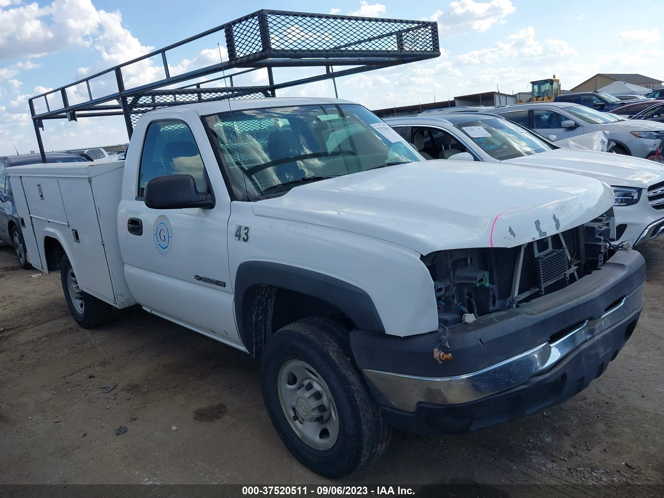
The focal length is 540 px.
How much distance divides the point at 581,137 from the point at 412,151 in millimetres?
5250

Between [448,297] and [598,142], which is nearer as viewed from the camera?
[448,297]

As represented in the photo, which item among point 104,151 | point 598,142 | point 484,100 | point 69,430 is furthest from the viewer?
point 484,100

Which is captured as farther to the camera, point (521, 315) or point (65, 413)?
point (65, 413)

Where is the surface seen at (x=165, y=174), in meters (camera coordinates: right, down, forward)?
(-1.20, -0.53, 3.89)

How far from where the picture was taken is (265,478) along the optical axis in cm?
293

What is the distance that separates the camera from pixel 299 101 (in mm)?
3945

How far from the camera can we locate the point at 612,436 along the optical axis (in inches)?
119

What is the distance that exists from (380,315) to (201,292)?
158cm

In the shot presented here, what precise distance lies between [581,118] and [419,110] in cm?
1385

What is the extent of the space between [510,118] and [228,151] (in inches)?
330

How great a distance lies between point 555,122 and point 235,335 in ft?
29.7

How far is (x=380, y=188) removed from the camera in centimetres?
293

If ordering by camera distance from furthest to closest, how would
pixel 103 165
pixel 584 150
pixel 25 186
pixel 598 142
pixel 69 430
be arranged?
pixel 598 142 → pixel 584 150 → pixel 25 186 → pixel 103 165 → pixel 69 430

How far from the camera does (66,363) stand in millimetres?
4828

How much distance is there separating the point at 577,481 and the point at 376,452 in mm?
1022

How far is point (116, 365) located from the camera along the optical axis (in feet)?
15.3

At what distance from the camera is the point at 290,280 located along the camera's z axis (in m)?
2.73

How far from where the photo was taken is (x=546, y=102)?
1099 cm

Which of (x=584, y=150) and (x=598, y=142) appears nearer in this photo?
(x=584, y=150)

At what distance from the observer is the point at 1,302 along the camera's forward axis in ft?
23.6

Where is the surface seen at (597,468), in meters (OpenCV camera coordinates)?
(1.36, 1.12, 2.77)

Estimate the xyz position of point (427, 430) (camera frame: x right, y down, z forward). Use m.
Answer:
(0.42, 0.80, 2.38)
